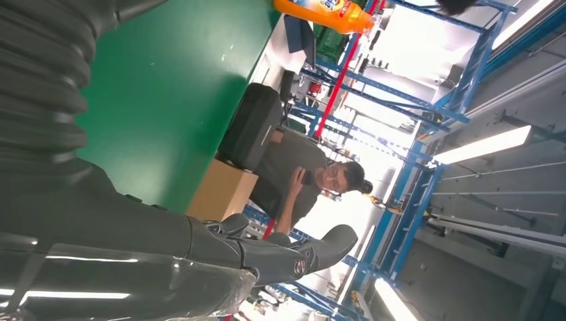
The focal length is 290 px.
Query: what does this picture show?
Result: a tilted view of a workshop-like space with a green table, dark robot parts, a person in a dark top and blue metal framing.
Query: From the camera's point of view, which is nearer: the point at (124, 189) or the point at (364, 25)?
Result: point at (124, 189)
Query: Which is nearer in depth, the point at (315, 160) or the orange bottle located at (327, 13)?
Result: orange bottle located at (327, 13)
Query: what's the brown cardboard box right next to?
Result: a black case
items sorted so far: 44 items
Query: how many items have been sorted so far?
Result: 44 items
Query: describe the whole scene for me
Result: the view is tilted sideways and shows a green work surface with dark robot parts along the left and bottom. a person in a dark top is behind it, near a cardboard box and a black case, and an orange bottle is at the top edge. blue metal framing and bright ceiling lights fill the right side.
